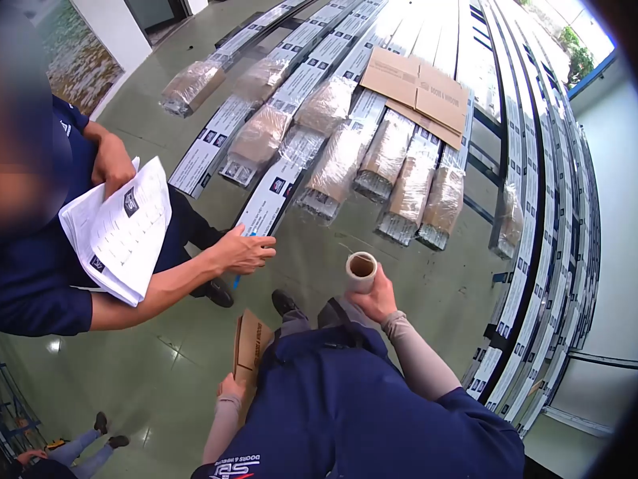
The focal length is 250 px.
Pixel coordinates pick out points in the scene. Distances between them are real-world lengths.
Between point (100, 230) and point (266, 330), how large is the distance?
0.754 m

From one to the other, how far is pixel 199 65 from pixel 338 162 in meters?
0.678

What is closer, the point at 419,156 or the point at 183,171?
the point at 183,171

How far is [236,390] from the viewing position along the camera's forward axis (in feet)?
1.827

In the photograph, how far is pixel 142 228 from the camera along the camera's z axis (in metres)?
0.385

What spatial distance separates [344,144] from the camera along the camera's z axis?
2.134 feet

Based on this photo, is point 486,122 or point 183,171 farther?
point 486,122

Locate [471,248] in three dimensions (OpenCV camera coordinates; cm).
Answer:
(118.0, 6.6, 162.5)

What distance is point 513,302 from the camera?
68.9 cm

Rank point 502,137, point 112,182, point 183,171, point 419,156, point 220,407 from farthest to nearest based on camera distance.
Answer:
point 502,137, point 419,156, point 183,171, point 220,407, point 112,182

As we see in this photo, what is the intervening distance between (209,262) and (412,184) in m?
0.559

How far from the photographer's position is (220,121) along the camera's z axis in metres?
0.658

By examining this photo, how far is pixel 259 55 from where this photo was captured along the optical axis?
772 millimetres

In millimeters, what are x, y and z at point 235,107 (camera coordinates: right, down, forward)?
(-256, -424, 668)

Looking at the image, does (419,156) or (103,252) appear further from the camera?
(419,156)

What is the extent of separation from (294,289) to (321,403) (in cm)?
126.5

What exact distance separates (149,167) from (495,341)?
115.6cm

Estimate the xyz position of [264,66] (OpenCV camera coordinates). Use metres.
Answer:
(-0.168, -0.599, 0.676)

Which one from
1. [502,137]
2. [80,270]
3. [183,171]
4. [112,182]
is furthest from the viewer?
[502,137]

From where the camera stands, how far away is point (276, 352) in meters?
0.529

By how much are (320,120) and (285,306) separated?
1.091 metres

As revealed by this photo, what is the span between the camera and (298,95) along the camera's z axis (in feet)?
2.267

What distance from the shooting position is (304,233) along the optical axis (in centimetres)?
151.0
